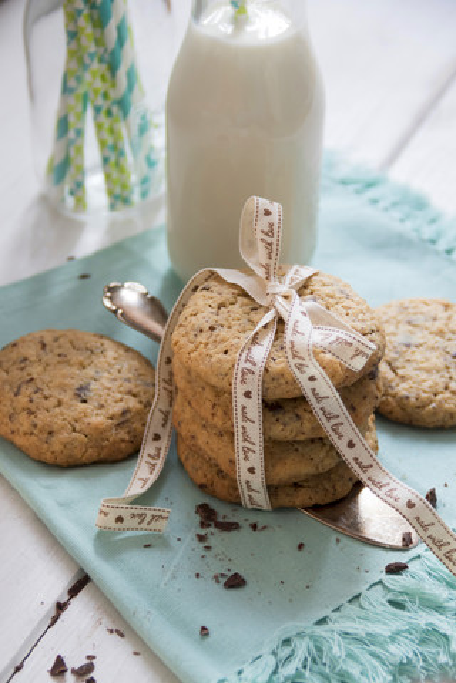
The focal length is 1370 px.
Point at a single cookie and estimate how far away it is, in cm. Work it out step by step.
Location: (241, 316)
Opposite edges: (173, 337), (382, 330)
Size in the image = sqrt((382 - 173)^2 + (337 - 330)^2) = 209 px
Actual size: about 8.0 cm
Depth = focal length * actual size / size in the image = 1370 * 8.0 / 209 = 52.4 cm
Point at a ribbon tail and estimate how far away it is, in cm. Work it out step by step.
Location: (150, 441)
Opposite edges: (127, 530), (201, 271)
Size in the image = sqrt((201 - 127)^2 + (530 - 271)^2) = 269 px
Actual size: about 10.6 cm
Depth = focal length * actual size / size in the image = 1370 * 10.6 / 269 = 54.0 cm
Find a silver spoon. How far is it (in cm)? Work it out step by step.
Location: (334, 515)
Opposite edges: (109, 285), (405, 549)
Size in the image = sqrt((405 - 109)^2 + (549 - 285)^2) = 397 px
Actual size: about 15.2 cm
Depth = focal length * actual size / size in the image = 1370 * 15.2 / 397 = 52.5 cm
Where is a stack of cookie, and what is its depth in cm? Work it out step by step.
Location: (281, 401)
Opposite edges: (213, 279), (315, 504)
Size in the image = sqrt((315 - 213)^2 + (504 - 279)^2) = 247 px
Actual size: about 9.4 cm
Depth = focal length * actual size / size in the image = 1370 * 9.4 / 247 = 52.1 cm
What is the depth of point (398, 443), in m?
0.56
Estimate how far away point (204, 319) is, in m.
0.52
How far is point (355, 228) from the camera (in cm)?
68.4
